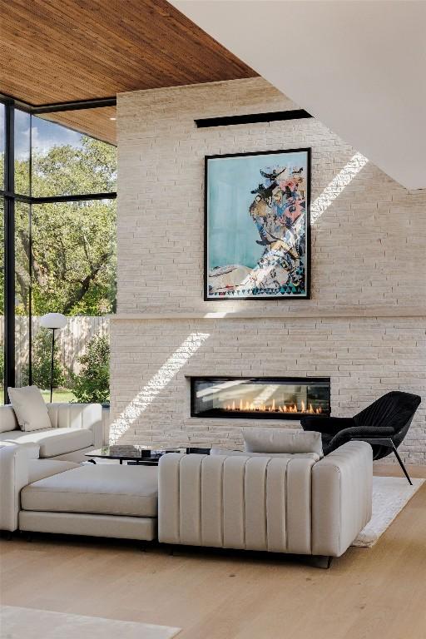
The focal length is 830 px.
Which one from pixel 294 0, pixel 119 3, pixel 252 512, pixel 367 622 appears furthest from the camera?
pixel 119 3

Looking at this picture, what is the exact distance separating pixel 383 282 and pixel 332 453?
12.6ft

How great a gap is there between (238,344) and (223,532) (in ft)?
14.2

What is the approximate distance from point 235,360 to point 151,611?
206 inches

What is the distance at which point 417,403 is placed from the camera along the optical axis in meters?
7.63

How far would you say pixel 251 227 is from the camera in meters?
9.16

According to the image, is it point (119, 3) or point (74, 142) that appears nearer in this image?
point (119, 3)

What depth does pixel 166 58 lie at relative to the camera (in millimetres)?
8461

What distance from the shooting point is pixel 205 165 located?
9.37 metres

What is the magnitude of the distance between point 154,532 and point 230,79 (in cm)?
568

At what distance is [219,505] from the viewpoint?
496 centimetres

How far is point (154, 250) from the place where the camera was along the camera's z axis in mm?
9555

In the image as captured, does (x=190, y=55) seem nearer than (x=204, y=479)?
No

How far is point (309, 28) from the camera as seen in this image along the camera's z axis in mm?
3547

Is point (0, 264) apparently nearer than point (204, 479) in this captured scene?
No

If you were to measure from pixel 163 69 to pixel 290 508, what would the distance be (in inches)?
220

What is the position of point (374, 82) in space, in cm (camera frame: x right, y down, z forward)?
(86, -126, 445)

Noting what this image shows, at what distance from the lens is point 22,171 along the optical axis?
10406 millimetres

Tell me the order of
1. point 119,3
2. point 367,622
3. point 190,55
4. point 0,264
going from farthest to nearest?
1. point 0,264
2. point 190,55
3. point 119,3
4. point 367,622

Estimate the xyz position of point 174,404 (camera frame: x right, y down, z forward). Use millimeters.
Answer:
(-435, 959, 9391)

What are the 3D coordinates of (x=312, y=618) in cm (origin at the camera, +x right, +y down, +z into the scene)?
(47, 142, 396)

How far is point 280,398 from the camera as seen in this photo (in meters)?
9.12

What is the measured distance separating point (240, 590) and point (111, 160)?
6816mm
